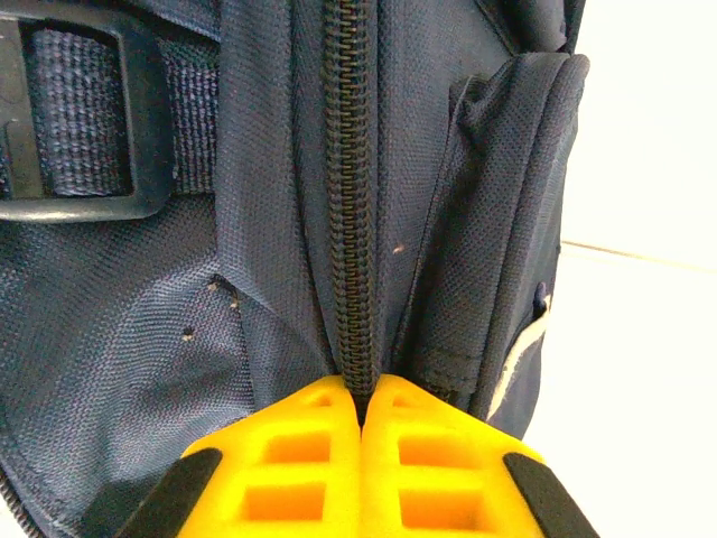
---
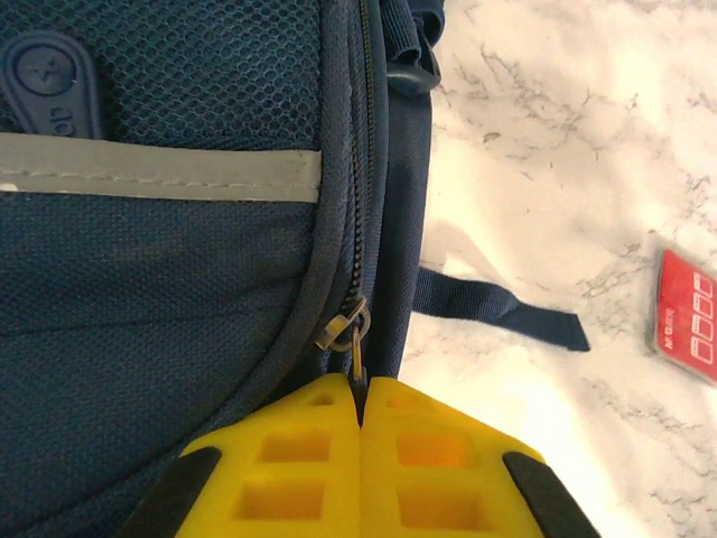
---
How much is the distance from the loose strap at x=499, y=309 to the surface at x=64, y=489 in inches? 8.2
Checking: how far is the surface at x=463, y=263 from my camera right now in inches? 9.6
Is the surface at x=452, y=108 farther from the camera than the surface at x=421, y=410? yes
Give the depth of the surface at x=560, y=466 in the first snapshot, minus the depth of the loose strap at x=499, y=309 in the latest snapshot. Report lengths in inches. 13.8
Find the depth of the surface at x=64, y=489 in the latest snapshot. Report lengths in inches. 2.9
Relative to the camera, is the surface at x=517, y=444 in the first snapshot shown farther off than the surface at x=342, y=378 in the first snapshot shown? no
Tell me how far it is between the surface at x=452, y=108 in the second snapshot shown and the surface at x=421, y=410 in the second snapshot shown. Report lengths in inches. 8.8
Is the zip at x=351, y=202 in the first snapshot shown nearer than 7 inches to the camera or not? yes
